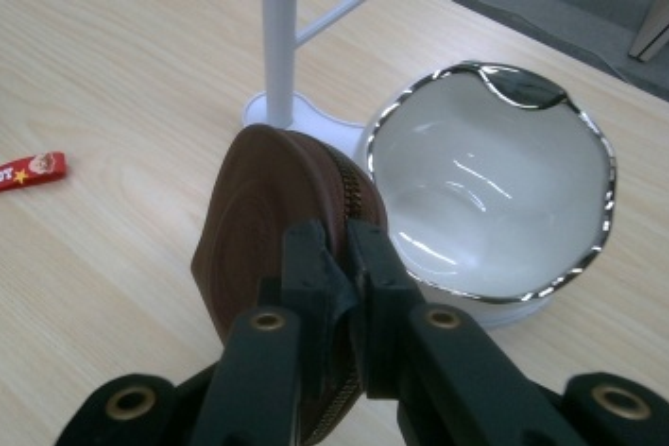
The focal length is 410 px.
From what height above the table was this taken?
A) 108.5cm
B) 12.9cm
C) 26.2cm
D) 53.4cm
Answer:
C
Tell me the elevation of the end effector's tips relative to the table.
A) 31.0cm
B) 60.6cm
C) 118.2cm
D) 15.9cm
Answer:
D
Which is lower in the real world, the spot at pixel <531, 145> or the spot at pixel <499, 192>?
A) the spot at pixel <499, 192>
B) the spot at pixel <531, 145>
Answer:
A
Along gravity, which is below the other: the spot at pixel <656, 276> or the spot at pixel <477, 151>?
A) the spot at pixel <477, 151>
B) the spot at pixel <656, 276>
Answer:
B
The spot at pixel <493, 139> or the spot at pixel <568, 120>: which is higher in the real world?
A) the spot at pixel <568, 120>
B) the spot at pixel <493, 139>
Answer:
A
